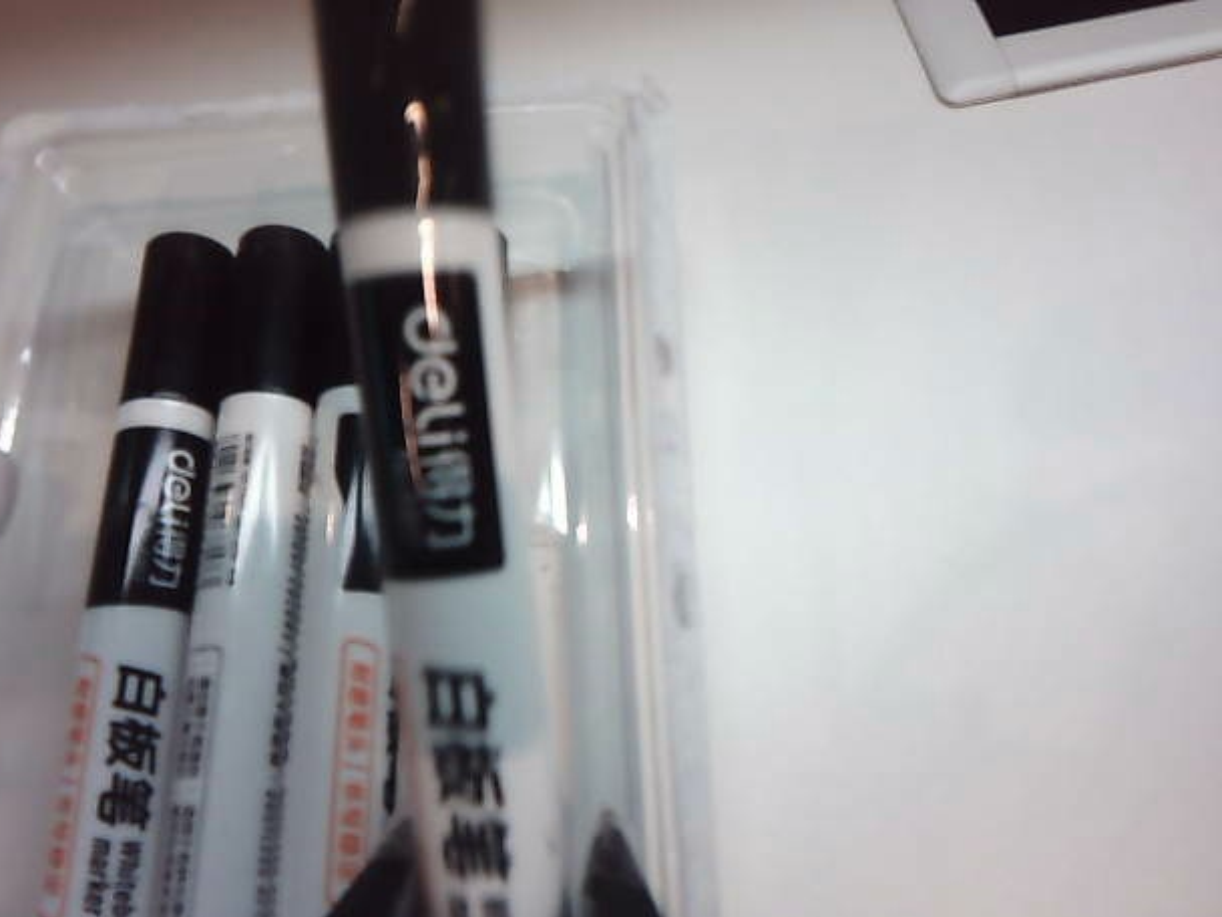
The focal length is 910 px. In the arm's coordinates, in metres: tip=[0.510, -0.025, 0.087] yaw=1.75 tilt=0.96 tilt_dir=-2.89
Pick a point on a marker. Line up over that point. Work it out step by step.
Marker: pixel (93, 913)
Spot straight below the gripper: (554, 872)
Gap right in the image ≈ -0.055 m
Gap up in the image ≈ -0.006 m
Image right, in the arm's axes = (cos(yaw), sin(yaw)) = (cos(1.75), sin(1.75)) = (-0.178, 0.984)
Image up, in the arm's axes = (-sin(yaw), cos(yaw)) = (-0.984, -0.178)
Move = gap right × image right + gap up × image up = -0.055 × (-0.178, 0.984) + (-0.006) × (-0.984, -0.178) = (0.016, -0.053) m
New position = tip + move = (0.510, -0.025) + (0.016, -0.053) = (0.526, -0.078) m
Distance to move = √(0.016² + (-0.053)²) = 0.055 m
Lined up to begin with (within 0.02 m)? 0.055 ≥ 0.02, so no
